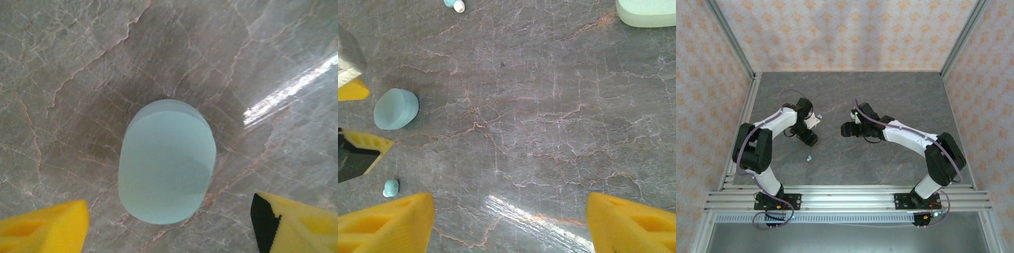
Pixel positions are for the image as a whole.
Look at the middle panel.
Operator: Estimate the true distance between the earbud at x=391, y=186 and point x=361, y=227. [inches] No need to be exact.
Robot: 8 inches
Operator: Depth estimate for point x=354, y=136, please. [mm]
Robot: 173 millimeters
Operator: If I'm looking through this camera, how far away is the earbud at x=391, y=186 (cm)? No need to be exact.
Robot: 26 centimeters
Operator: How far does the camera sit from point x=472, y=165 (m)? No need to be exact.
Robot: 0.22 meters
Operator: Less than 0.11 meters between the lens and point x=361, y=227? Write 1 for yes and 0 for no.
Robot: 1
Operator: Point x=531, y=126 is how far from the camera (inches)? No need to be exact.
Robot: 7 inches
